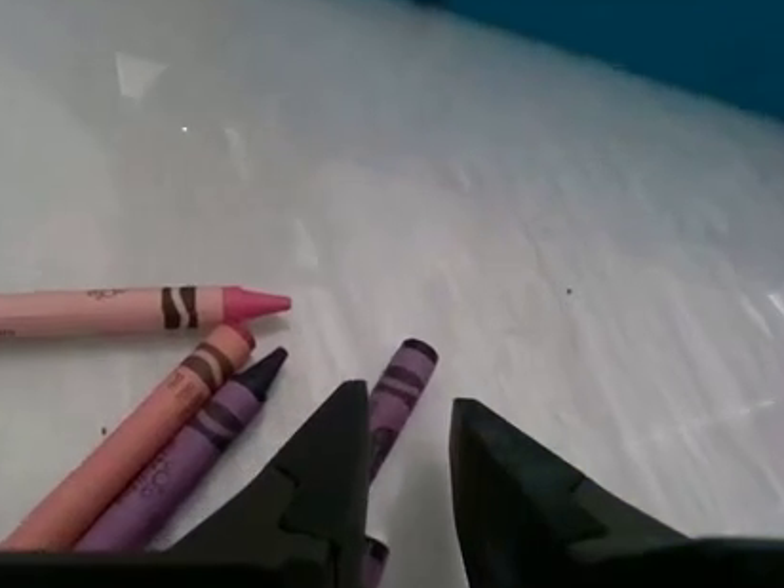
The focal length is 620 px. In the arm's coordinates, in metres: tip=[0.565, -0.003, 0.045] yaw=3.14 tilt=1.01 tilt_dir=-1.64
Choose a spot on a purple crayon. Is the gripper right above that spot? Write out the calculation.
Purple crayon: at (396, 385)
Where the gripper would land: (402, 427)
Error right in the image ≈ -0.001 m
Error up in the image ≈ 0.008 m
Image right, in the arm's axes = (cos(yaw), sin(yaw)) = (cos(3.14), sin(3.14)) = (-1.000, 0.002)
Image up, in the arm's axes = (-sin(yaw), cos(yaw)) = (-0.002, -1.000)
Move = error right × image right + error up × image up = -0.001 × (-1.000, 0.002) + 0.008 × (-0.002, -1.000) = (0.001, -0.008) m
New position = tip + move = (0.565, -0.003) + (0.001, -0.008) = (0.566, -0.011) m
Length of the move = √(0.001² + (-0.008)²) = 0.008 m
Lined up (within 0.02 m)? 0.008 < 0.02, so yes
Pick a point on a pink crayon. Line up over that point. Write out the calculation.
Pink crayon: at (16, 318)
Where the gripper would land: (402, 427)
Error right in the image ≈ -0.068 m
Error up in the image ≈ 0.012 m
Image right, in the arm's axes = (cos(yaw), sin(yaw)) = (cos(3.14), sin(3.14)) = (-1.000, 0.002)
Image up, in the arm's axes = (-sin(yaw), cos(yaw)) = (-0.002, -1.000)
Move = error right × image right + error up × image up = -0.068 × (-1.000, 0.002) + 0.012 × (-0.002, -1.000) = (0.068, -0.012) m
New position = tip + move = (0.565, -0.003) + (0.068, -0.012) = (0.633, -0.015) m
Length of the move = √(0.068² + (-0.012)²) = 0.069 m
Lined up before moving (within 0.02 m)? 0.069 ≥ 0.02, so no
